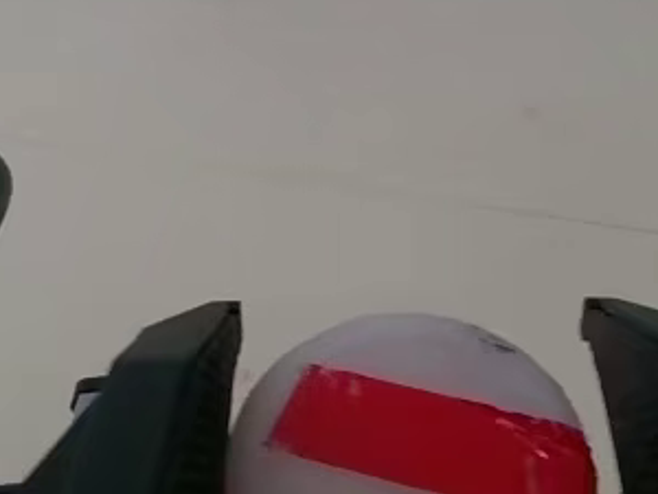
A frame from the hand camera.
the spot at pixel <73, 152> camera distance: 428 mm
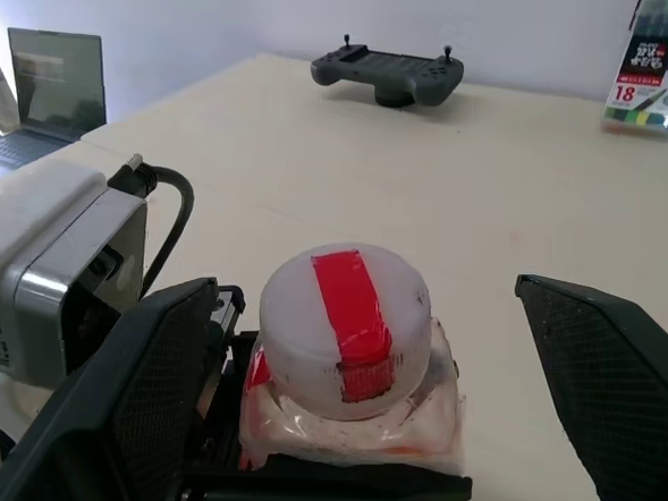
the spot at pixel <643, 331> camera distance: 71 mm
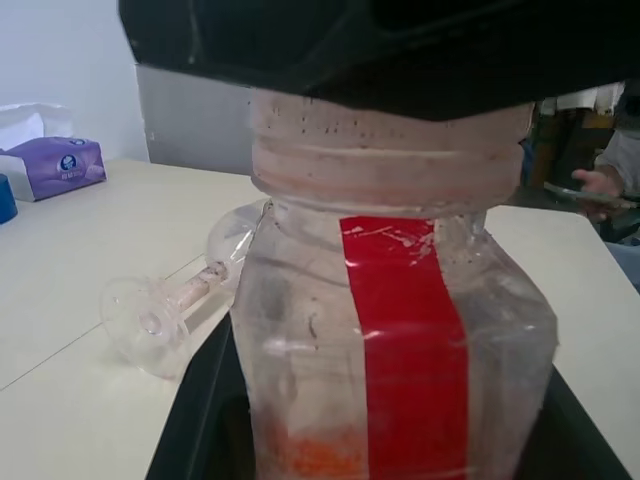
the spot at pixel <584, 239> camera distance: 423 mm
